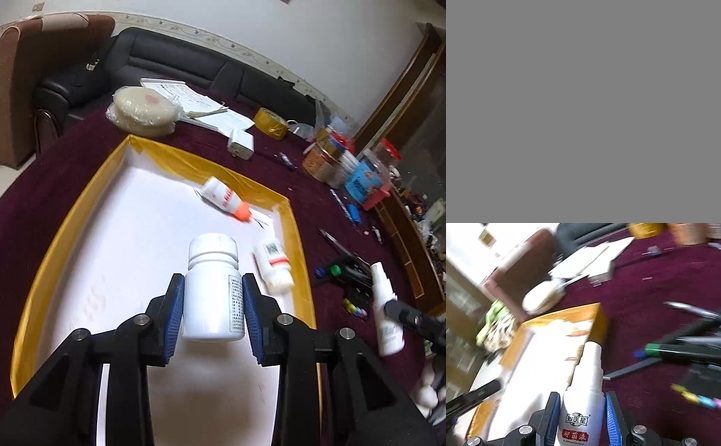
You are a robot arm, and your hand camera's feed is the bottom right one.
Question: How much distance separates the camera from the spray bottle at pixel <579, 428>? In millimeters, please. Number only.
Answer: 95

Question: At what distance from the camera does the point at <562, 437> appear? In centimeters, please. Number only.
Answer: 9.3

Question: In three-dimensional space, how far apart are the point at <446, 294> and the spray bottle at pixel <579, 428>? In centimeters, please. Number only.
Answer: 351.3

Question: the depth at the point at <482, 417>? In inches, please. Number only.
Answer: 12.0

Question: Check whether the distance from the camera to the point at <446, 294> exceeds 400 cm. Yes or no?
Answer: No.

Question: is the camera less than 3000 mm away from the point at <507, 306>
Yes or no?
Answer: Yes.

